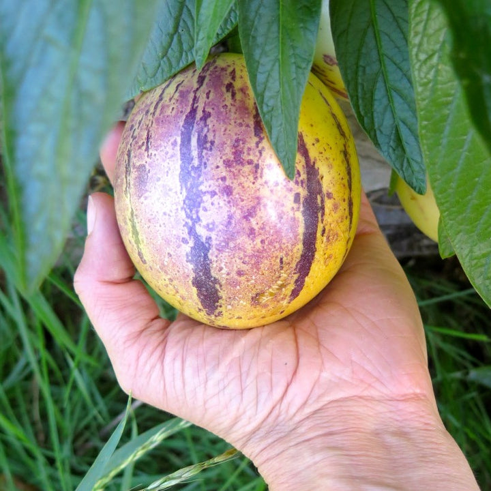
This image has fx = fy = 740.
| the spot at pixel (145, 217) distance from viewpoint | 23.6 centimetres. |
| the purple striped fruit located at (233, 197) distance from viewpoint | 22.5 centimetres. |
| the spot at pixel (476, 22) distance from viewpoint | 14.8 centimetres. |
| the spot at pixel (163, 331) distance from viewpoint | 29.2 centimetres. |
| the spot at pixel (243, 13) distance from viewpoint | 20.0 centimetres. |
